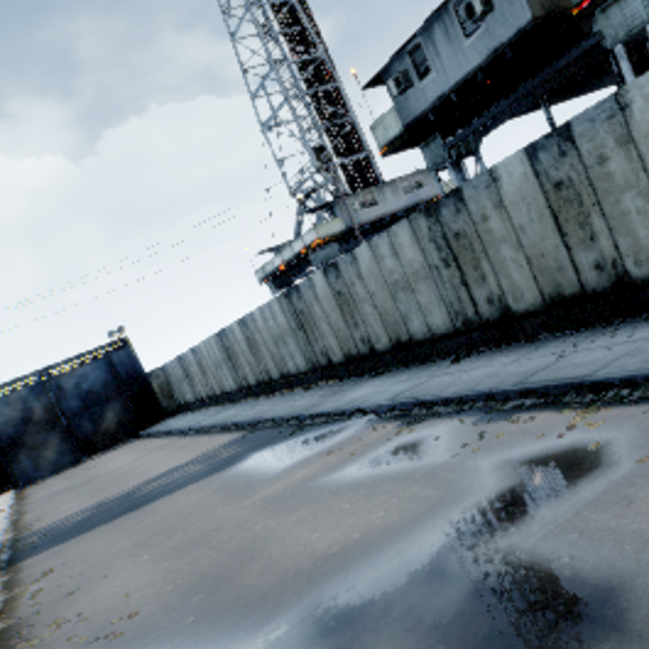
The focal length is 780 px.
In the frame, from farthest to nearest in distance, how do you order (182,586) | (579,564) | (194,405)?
(194,405) > (182,586) > (579,564)

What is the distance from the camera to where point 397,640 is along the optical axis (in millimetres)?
5349

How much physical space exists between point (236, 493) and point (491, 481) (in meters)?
7.37

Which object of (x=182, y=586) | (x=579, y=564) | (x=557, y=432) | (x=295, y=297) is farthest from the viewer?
(x=295, y=297)

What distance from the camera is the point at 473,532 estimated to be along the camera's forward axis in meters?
6.72

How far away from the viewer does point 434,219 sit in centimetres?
1714

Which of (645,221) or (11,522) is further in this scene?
(11,522)

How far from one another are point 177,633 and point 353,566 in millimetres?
1920

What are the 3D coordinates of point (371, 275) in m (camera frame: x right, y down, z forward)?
(1.36, -1.26, 21.08)

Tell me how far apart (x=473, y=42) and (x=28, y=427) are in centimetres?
4139

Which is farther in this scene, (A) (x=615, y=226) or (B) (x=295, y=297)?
(B) (x=295, y=297)

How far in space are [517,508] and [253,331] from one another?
26.3m

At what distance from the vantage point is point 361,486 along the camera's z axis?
10.5m

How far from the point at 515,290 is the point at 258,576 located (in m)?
8.95

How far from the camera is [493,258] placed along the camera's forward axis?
15.7 metres

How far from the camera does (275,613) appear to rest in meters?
7.11

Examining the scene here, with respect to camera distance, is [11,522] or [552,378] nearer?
[552,378]

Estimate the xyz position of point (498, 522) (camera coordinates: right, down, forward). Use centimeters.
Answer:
(154, 175, 666)

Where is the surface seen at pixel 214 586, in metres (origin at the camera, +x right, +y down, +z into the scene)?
(-1.16, 2.93, 8.95)

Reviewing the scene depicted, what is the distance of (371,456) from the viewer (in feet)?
39.9

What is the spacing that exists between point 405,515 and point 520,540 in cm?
228

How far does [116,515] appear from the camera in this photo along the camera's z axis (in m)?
18.9

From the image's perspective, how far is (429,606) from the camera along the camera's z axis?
18.5 ft
